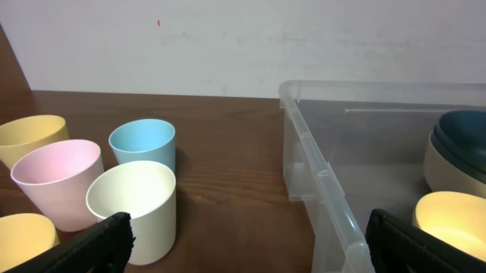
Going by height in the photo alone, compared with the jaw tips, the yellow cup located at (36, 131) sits higher.
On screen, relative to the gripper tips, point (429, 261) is lower.
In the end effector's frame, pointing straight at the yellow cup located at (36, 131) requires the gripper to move down.
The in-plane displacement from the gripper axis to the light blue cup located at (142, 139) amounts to 14.0 centimeters left and 8.0 centimeters down.
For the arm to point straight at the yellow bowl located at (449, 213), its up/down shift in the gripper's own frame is 11.2 centimeters down.
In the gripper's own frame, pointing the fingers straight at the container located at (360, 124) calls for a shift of 16.7 centimeters right and 6.8 centimeters down.
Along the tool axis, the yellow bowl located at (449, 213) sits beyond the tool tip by 12.4 centimeters.
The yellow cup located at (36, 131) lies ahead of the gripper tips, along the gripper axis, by 22.5 centimeters.
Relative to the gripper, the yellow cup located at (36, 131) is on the left.
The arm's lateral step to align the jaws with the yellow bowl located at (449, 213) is 21.5 centimeters right.
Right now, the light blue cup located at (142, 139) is 28.1 centimeters from the gripper tips.
